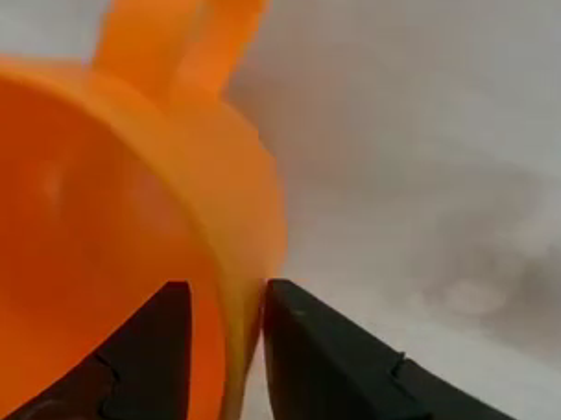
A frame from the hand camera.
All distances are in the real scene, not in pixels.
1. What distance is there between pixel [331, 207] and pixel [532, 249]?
Roughly 0.053 m.
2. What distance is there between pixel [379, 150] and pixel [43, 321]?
Roughly 0.101 m.
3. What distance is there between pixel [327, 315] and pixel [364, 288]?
Roughly 0.089 m.
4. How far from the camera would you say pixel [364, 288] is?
Roughly 0.178 m.
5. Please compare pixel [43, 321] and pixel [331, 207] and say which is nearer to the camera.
Pixel [43, 321].
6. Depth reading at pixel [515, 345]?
Roughly 0.178 m.
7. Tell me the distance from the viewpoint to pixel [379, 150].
Roughly 0.168 m.
